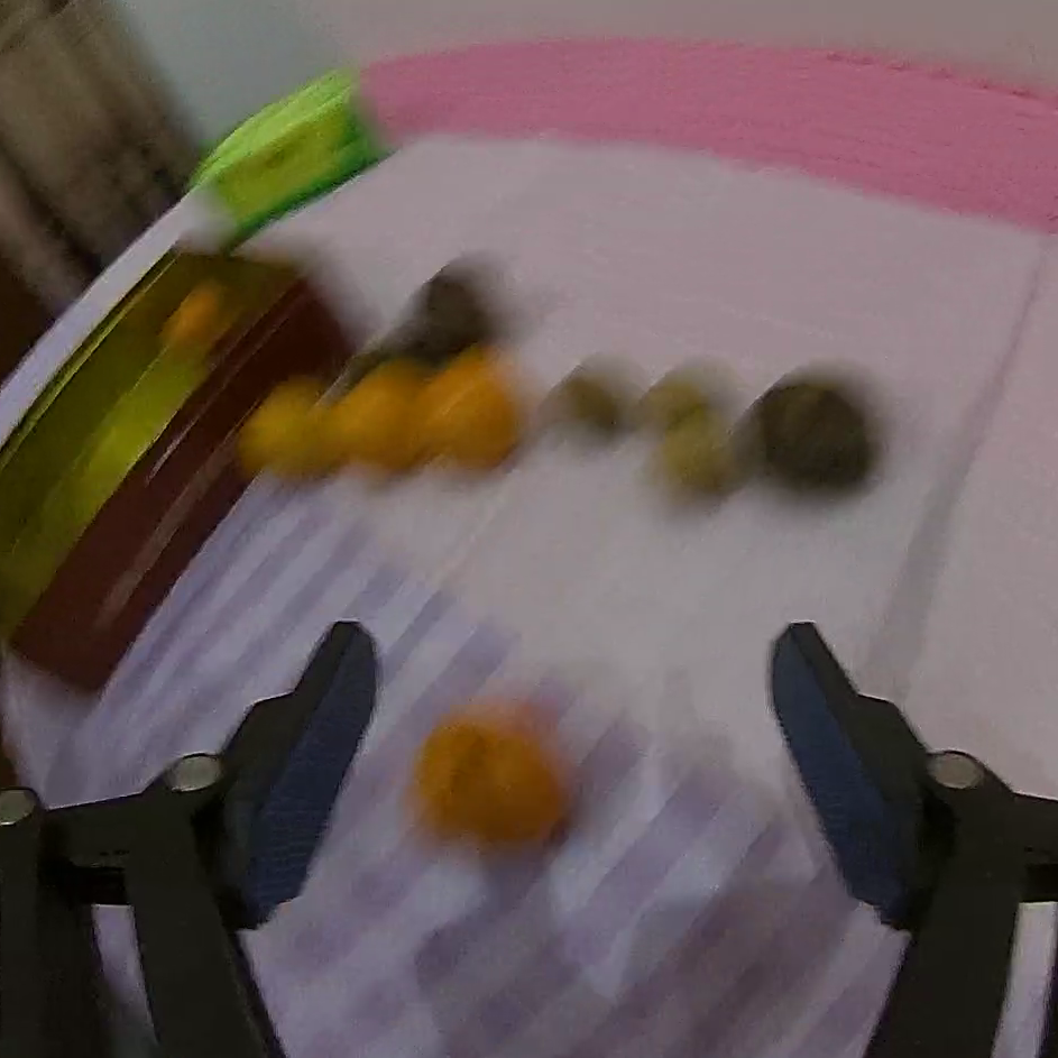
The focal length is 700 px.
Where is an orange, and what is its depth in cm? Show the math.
Location: (472, 422)
Edges: (471, 350), (471, 467)
Apparent size = 467 − 350 = 117 px
True size ≈ 4.0 cm
Depth = focal length × true size / apparent size = 700 × 4.0 / 117 = 23.9 cm
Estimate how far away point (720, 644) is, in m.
0.18
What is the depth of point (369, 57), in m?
0.64
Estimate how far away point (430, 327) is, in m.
0.27
